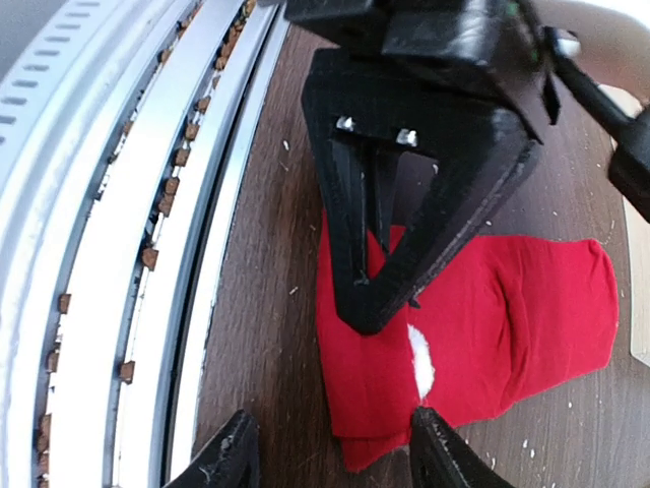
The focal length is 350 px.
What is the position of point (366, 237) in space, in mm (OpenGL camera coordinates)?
(12, 1, -114)

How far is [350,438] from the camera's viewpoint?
108 mm

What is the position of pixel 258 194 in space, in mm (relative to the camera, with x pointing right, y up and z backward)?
(-29, 19, -136)

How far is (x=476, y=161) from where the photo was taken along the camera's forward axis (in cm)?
7.0

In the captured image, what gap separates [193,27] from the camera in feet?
0.505

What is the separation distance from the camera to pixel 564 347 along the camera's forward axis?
0.505 ft

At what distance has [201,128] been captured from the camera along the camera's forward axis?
0.449 feet

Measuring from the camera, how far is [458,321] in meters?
0.138

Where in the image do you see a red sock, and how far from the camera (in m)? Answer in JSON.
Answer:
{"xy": [528, 295], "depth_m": 0.156}

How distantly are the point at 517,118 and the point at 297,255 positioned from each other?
92 millimetres

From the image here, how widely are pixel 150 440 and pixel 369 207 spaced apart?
112 mm

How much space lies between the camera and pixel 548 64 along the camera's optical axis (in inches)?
3.01

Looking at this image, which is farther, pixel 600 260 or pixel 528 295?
pixel 600 260

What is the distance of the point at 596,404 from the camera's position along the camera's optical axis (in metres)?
0.162

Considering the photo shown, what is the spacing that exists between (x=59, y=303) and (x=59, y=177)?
51mm

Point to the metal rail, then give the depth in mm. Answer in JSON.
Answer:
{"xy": [122, 254], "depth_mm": 111}

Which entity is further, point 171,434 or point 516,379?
point 516,379

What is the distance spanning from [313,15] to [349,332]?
98 mm

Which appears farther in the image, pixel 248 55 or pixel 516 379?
pixel 248 55
